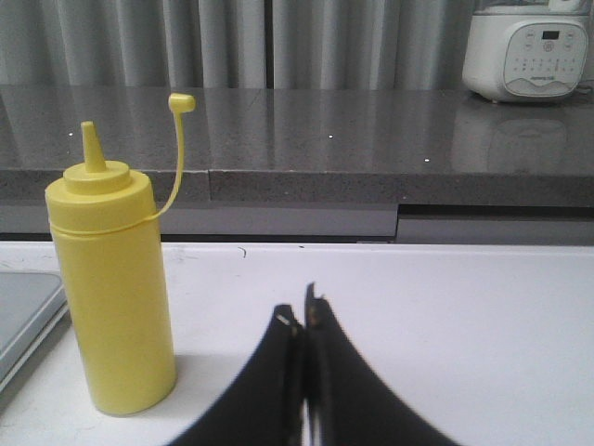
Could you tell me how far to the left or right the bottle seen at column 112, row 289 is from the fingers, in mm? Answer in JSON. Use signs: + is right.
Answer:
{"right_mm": -116}
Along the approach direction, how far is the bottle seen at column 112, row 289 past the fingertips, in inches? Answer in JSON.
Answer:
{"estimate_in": 5.9}
